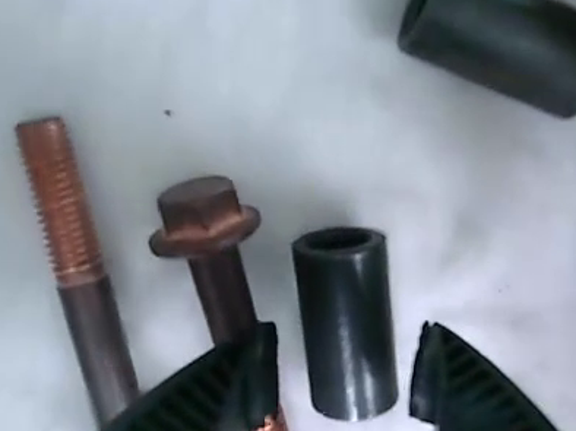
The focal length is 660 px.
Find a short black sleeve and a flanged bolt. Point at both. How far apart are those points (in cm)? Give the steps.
Short black sleeve: pixel (344, 316), depth ≈ 12.0 cm
Flanged bolt: pixel (215, 282), depth ≈ 12.1 cm
Offset in the image plane ≈ 2.4 cm
Depth offset = 12.1 − 12.0 = 0.1 cm
Distance = √(offset in the image plane² + depth offset²) = √(2.4² + 0.1²) = 2.4 cm
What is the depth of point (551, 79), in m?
0.11
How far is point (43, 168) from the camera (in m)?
0.12
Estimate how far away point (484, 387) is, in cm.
10.7
